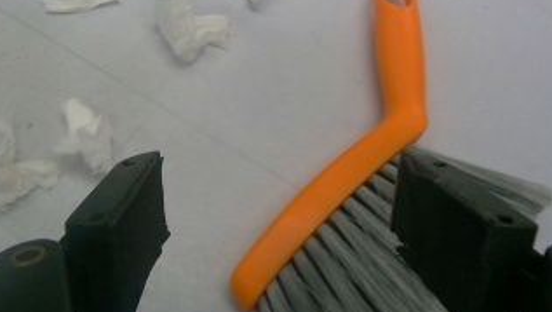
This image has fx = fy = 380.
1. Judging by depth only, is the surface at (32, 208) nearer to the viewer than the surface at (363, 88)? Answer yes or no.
Yes
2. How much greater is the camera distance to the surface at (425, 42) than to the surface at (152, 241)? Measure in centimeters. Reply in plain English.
The distance from the camera to the surface at (425, 42) exceeds that to the surface at (152, 241) by 13.5 centimetres.
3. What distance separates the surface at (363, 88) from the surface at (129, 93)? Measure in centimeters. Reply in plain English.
The 3D distance between the surface at (363, 88) and the surface at (129, 93) comes to 12.6 centimetres.
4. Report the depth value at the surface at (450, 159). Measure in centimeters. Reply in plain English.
The photo places the surface at (450, 159) at a depth of 19.2 centimetres.
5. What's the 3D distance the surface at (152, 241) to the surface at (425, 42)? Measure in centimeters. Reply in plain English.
The segment joining the surface at (152, 241) and the surface at (425, 42) has a length of 19.6 centimetres.
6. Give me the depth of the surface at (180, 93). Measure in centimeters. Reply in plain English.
Relative to the camera, the surface at (180, 93) sits at a depth of 20.1 centimetres.
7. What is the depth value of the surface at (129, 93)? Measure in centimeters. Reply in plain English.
In camera coordinates, the surface at (129, 93) has a depth of 19.9 centimetres.
